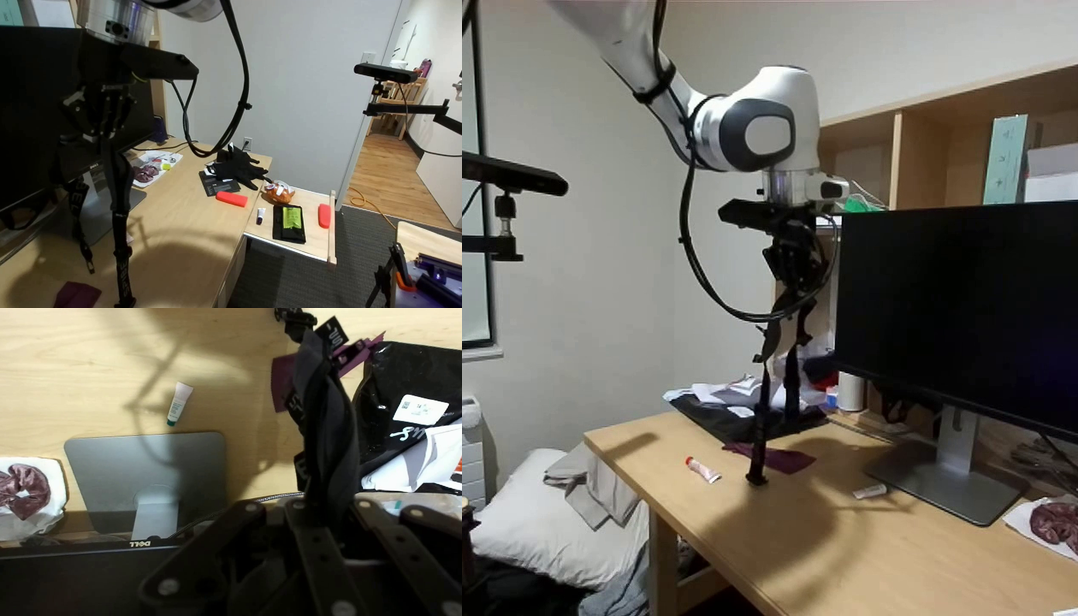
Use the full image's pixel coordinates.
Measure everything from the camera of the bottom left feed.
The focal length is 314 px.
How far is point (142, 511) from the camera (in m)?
0.548
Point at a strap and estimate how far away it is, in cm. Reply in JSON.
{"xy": [328, 415], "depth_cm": 12.7}
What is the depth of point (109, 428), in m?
0.483
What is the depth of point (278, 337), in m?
0.447
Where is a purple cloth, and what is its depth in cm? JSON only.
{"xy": [282, 380], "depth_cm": 48.0}
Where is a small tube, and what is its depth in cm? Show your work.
Pixel: (179, 404)
Edge pixels: (169, 425), (185, 385)
Span in pixels = √((185 − 169)² + (425 − 385)²) = 43 px
Actual span ≈ 6.7 cm
Depth = focal length × actual span / span in pixels = 314 × 6.7 / 43 = 48.9 cm
